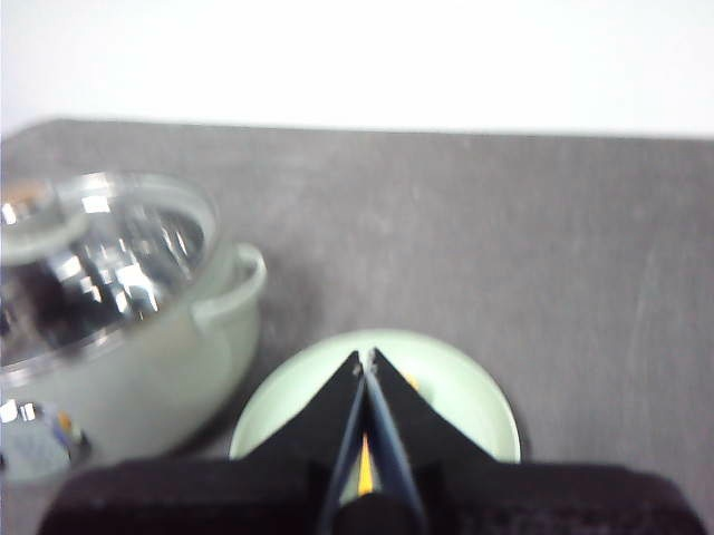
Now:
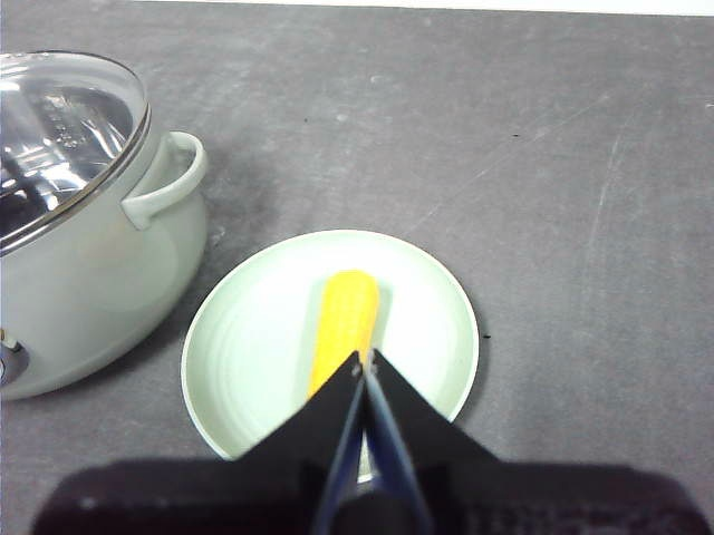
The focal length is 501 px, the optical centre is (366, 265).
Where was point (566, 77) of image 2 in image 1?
[598, 193]
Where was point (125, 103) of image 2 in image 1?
[199, 222]
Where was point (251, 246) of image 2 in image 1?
[298, 344]
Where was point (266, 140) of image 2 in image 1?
[316, 249]
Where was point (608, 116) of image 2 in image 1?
[642, 229]
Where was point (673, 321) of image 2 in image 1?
out of view
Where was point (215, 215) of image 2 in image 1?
[267, 316]
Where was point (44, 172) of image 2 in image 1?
[120, 274]
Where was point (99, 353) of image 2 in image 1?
[154, 445]
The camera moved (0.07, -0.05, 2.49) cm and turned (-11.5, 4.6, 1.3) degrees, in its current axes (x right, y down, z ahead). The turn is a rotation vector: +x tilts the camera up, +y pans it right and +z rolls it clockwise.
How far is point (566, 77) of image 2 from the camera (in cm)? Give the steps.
In image 1: (598, 193)
Lens distortion: small
With the camera's turn undone = (598, 193) rotated by (11.5, -4.6, -1.3) degrees = (558, 85)
Parallax in x = 558 - 566 = -8 px, too small to triangulate
Depth ≈ 57.5 cm
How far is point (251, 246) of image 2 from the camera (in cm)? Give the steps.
In image 1: (298, 344)
Lens distortion: small
With the camera's turn undone = (298, 344) rotated by (11.5, -4.6, -1.3) degrees = (258, 245)
Parallax in x = 258 - 251 = 7 px, too small to triangulate
Depth ≈ 44.1 cm
